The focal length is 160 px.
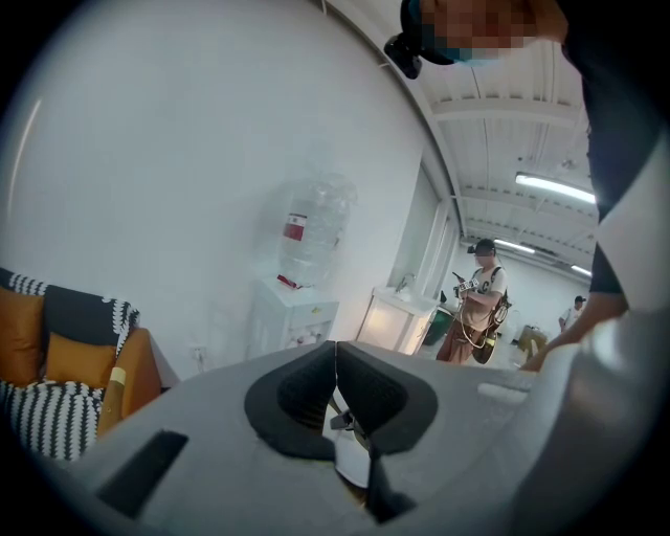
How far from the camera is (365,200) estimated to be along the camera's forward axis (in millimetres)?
1058

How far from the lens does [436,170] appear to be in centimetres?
189.5

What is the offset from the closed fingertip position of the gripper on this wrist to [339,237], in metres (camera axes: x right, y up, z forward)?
(0.012, 0.176, 0.572)

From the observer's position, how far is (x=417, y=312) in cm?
116.5

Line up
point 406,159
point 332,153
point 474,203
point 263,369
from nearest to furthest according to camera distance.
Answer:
1. point 263,369
2. point 332,153
3. point 406,159
4. point 474,203

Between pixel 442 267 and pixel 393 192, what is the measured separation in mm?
3199

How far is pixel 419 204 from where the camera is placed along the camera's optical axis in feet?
6.574

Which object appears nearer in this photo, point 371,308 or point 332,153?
point 332,153

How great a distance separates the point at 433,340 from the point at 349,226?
247.0 cm

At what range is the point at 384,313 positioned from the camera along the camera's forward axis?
1.363 metres

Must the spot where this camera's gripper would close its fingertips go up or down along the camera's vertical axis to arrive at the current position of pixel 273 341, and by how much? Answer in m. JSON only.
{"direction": "down", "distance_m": 0.270}

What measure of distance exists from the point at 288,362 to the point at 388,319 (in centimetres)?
141.7

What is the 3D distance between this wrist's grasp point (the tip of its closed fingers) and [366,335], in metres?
1.520

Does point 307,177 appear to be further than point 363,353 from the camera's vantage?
Yes

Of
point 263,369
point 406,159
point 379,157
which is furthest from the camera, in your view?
point 406,159

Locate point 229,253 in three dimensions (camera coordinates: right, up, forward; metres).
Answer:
(-0.462, 0.050, 0.621)

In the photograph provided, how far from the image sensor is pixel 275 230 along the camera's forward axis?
0.727 meters

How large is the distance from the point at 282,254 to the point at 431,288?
12.099 ft

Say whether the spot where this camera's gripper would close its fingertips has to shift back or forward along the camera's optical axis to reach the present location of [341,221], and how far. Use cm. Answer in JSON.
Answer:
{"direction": "forward", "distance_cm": 55.0}

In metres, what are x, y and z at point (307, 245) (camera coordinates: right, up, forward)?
(-0.108, 0.077, 0.606)

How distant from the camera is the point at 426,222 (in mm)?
2373

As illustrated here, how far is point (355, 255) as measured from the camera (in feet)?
3.742

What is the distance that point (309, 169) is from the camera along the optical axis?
73.5cm

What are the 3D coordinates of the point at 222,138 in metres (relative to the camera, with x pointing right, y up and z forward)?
(-0.453, 0.510, 0.453)

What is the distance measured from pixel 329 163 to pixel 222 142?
0.543 meters

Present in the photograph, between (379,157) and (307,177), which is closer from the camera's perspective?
(307,177)

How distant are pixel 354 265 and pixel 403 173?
3.300 ft
